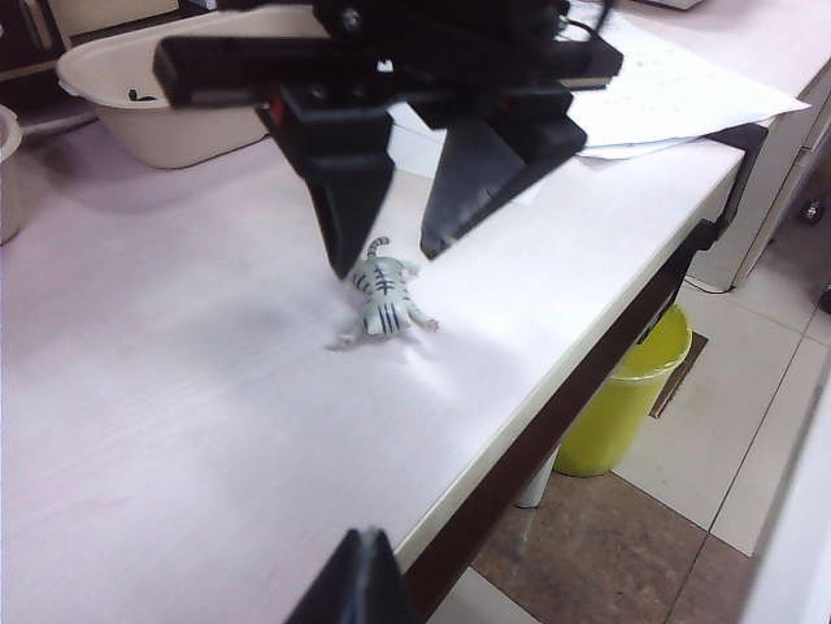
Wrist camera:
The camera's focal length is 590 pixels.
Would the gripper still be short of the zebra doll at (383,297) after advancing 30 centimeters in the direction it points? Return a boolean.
false
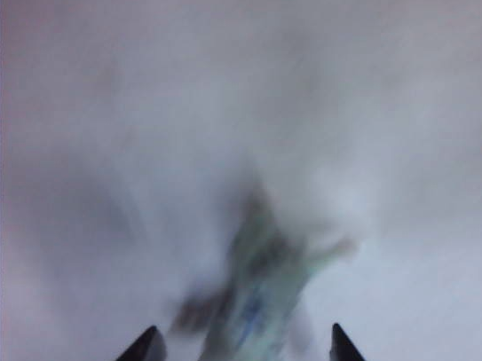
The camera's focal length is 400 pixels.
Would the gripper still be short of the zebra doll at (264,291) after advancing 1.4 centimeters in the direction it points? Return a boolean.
true
